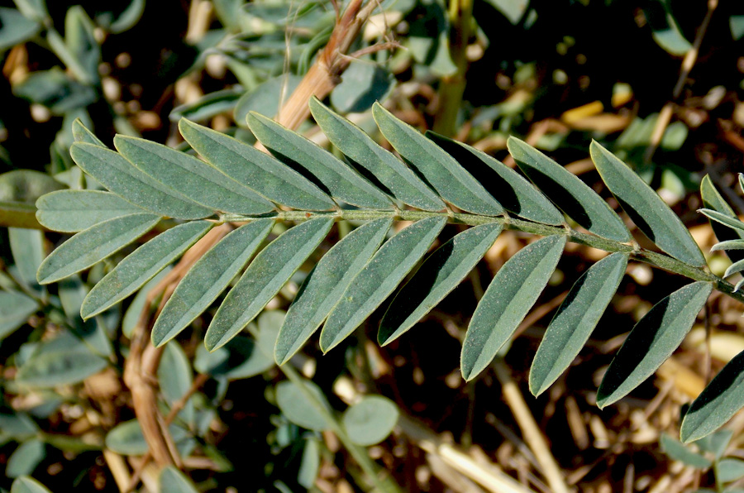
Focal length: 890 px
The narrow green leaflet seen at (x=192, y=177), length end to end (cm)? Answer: 2.4
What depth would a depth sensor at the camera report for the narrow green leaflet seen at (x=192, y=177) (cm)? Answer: 12.5
